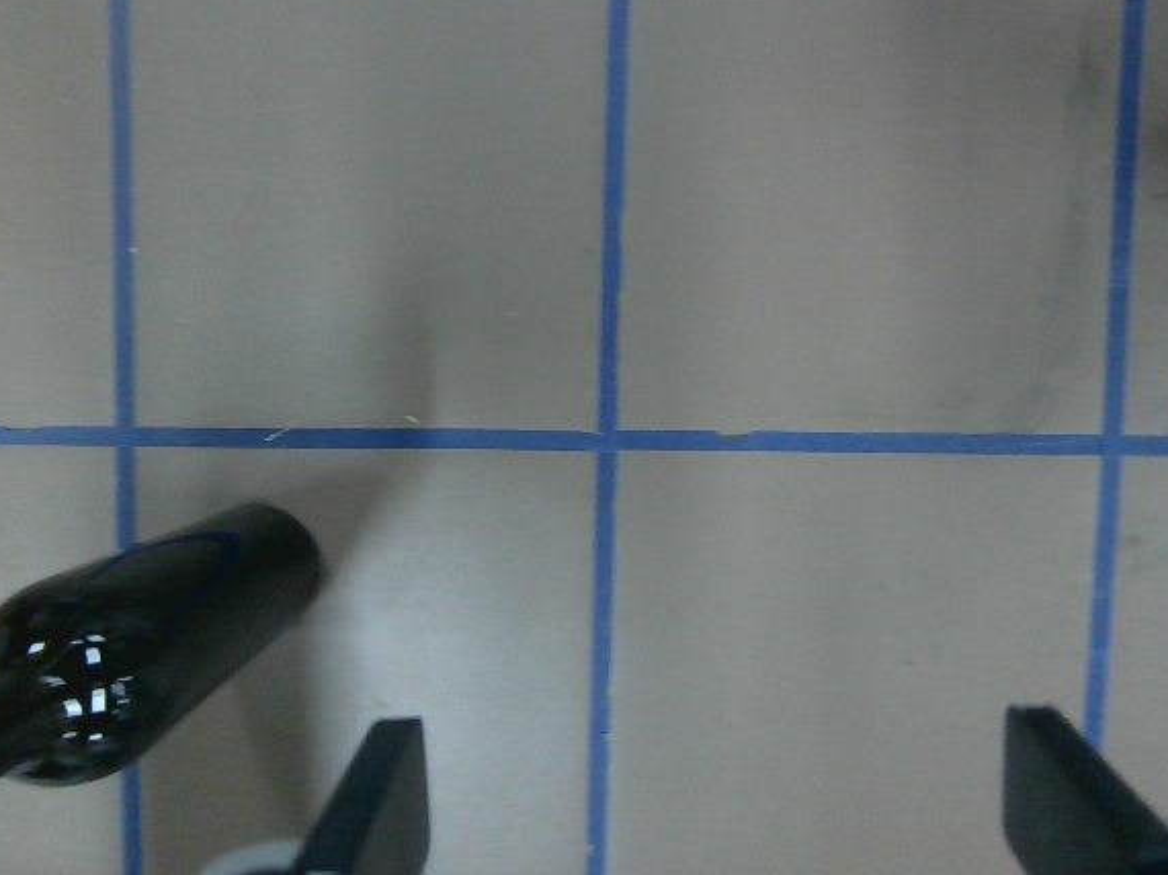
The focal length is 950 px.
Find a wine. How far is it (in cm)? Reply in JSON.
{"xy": [115, 644], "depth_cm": 31.3}
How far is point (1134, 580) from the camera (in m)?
0.461
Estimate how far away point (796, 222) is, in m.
0.454
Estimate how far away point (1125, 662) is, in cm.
46.4
